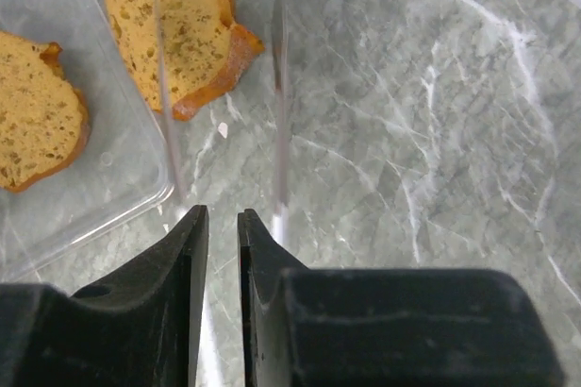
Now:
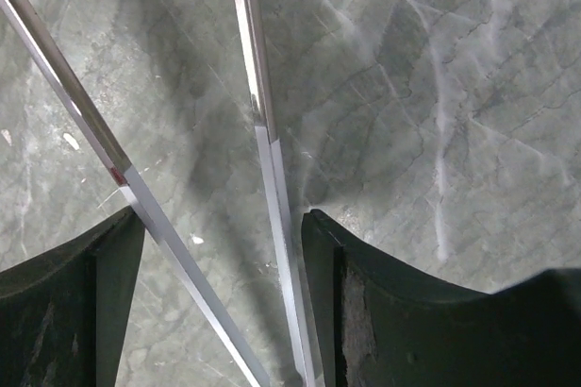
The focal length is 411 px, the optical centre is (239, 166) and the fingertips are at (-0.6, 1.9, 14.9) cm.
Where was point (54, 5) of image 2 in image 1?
[211, 158]
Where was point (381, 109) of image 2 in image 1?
[381, 214]
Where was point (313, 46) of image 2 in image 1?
[345, 183]
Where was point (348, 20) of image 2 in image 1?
[362, 171]
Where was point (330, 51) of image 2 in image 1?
[353, 185]
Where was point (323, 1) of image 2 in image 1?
[349, 162]
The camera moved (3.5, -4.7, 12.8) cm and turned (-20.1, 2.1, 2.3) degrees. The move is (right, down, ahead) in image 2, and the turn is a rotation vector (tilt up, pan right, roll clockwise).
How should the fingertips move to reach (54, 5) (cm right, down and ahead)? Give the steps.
Same point in image 1: (211, 158)
Lens distortion: small
With the camera's turn undone = (211, 158) rotated by (20.1, -2.1, -2.3) degrees = (190, 8)
Disparity in x = 190 - 54 = 136 px
Pixels from centre = 190 - 239 = -49 px
Depth = (focal length × move right - pixels from centre × move ahead) / disparity = (411 × 3.5 - (-49) × 12.8) / 136 = (1438.5 - (-627.2)) / 136 = 2065.7 / 136 = 15.2 cm
Right of the camera = (x - centre x) × depth / focal length = (54 - 239) × 15.2 / 411 = -6.8 cm
Down from the camera = (y - centre y) × depth / focal length = (5 - 166) × 15.2 / 411 = -6.0 cm
From the fingertips = (right, down, depth) - fingertips = (-6.8, -6.0, 15.2) - (-0.6, 1.9, 14.9) = (-6.2, -7.9, 0.3) cm
Between the fingers? no
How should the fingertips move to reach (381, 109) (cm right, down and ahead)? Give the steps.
Same point in image 1: (381, 214)
Lens distortion: small
With the camera's turn undone = (381, 214) rotated by (20.1, -2.1, -2.3) degrees = (366, 63)
Disparity in y = 63 - 109 = -46 px
Pixels from centre = 63 - 166 = -103 px
Depth = (focal length × move down - pixels from centre × move ahead) / disparity = (411 × (-4.7) - (-103) × 12.8) / (-46) = (-1931.7 - (-1318.4)) / (-46) = -613.3 / (-46) = 13.3 cm
Right of the camera = (x - centre x) × depth / focal length = (381 - 239) × 13.3 / 411 = 4.6 cm
Down from the camera = (y - centre y) × depth / focal length = (109 - 166) × 13.3 / 411 = -1.8 cm
From the fingertips = (right, down, depth) - fingertips = (4.6, -1.8, 13.3) - (-0.6, 1.9, 14.9) = (5.2, -3.7, -1.6) cm
Between the fingers? no
